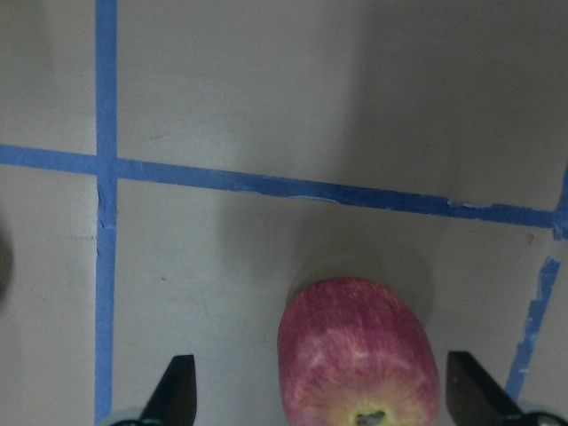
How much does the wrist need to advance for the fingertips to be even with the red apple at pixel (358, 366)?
0.7 cm
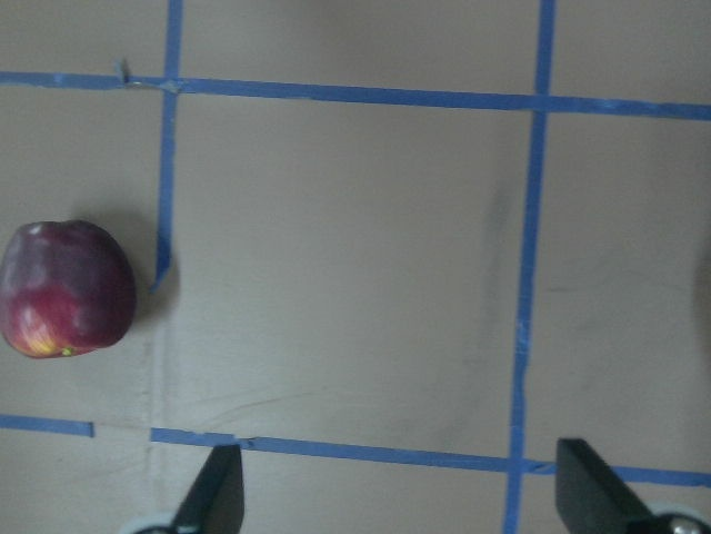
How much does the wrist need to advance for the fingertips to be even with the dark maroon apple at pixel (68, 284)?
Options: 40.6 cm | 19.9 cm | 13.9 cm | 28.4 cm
13.9 cm
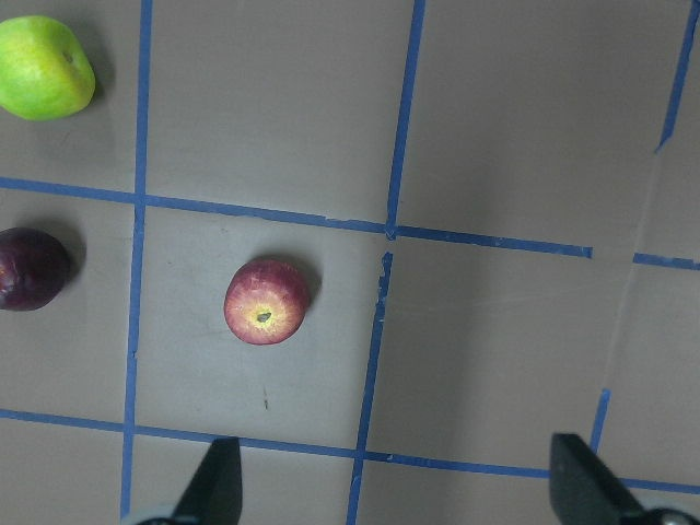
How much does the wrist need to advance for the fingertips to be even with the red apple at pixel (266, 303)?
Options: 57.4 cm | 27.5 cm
27.5 cm
